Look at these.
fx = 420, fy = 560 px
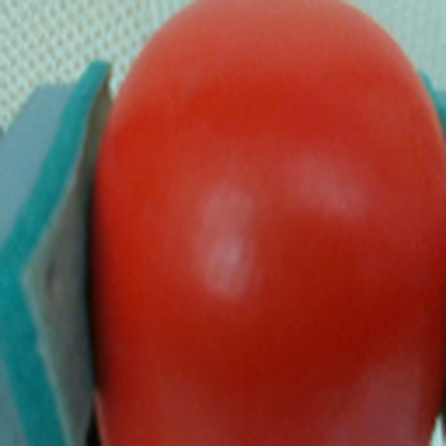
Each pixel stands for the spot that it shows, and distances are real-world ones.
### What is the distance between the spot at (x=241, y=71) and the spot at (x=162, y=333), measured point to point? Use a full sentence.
The spot at (x=162, y=333) lies at a distance from the spot at (x=241, y=71) of about 0.03 metres.

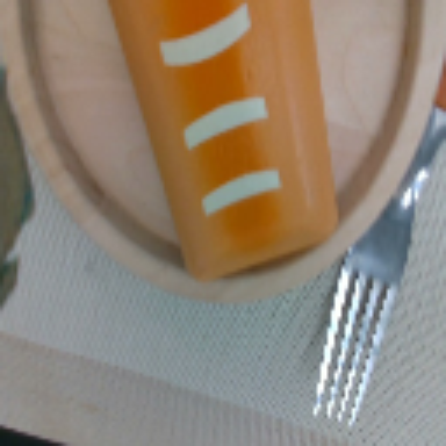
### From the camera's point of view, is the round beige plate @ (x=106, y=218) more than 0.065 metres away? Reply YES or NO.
YES

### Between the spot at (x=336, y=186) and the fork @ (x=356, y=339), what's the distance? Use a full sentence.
The Euclidean distance from the spot at (x=336, y=186) to the fork @ (x=356, y=339) measures 0.05 metres.

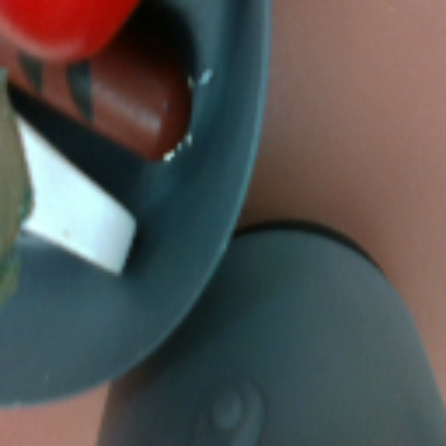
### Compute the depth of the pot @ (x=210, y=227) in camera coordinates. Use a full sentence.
The estimated depth of the pot @ (x=210, y=227) from the camera is 0.09 metres.

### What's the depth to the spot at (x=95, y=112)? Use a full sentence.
The depth of the spot at (x=95, y=112) is 0.09 metres.

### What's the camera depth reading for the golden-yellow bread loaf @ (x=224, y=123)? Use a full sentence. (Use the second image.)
The z-distance from the camera to the golden-yellow bread loaf @ (x=224, y=123) is 0.11 metres.

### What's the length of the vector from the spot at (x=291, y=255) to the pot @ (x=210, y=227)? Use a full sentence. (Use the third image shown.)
The actual distance between the spot at (x=291, y=255) and the pot @ (x=210, y=227) is close to 0.03 metres.

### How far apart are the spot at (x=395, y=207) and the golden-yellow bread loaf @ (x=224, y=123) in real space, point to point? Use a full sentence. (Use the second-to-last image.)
The Euclidean distance from the spot at (x=395, y=207) to the golden-yellow bread loaf @ (x=224, y=123) measures 0.06 metres.

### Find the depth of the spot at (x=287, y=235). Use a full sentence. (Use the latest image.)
The spot at (x=287, y=235) sits 0.12 metres from the camera.

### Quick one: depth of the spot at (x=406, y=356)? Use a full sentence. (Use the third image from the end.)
The depth of the spot at (x=406, y=356) is 0.06 metres.

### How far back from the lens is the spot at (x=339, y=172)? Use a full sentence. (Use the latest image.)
The depth at the spot at (x=339, y=172) is 0.12 metres.

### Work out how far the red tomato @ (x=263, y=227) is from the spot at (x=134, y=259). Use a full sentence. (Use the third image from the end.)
The distance from the red tomato @ (x=263, y=227) to the spot at (x=134, y=259) is 0.02 metres.

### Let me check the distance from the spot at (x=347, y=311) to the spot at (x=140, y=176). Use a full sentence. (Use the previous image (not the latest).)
Going straight from the spot at (x=347, y=311) to the spot at (x=140, y=176) covers 0.08 metres.

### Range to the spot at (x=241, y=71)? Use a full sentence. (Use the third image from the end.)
The distance between the camera and the spot at (x=241, y=71) comes out to 0.06 metres.

